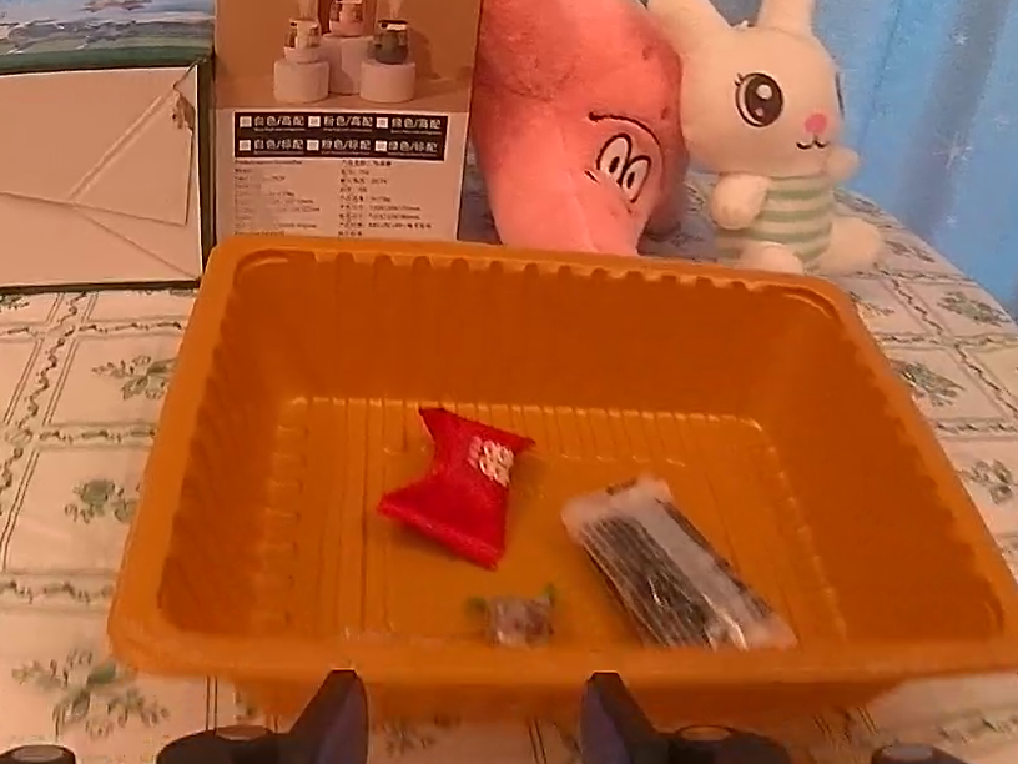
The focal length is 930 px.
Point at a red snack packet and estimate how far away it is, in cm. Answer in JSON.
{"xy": [457, 502], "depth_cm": 33.5}
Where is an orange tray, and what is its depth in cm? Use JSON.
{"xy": [749, 390], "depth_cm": 41.3}
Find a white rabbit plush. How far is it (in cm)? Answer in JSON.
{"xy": [762, 90], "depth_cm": 45.7}
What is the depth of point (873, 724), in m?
0.299
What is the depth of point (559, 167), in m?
0.484
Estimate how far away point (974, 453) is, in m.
0.431
